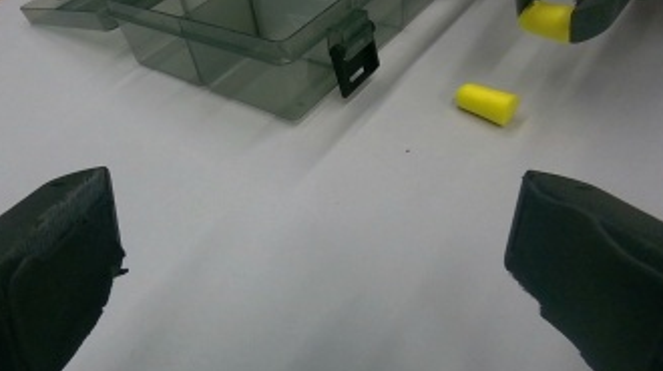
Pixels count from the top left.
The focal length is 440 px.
Is the held earplug nearer to the camera than the box, or the other way round? Use a full sentence.

Between the box and the held earplug, the one that comes first in depth is the held earplug.

What's the overall length of the held earplug? (Unit: cm) Use a full sentence.

The longest measurement of the held earplug is around 1.8 centimeters.

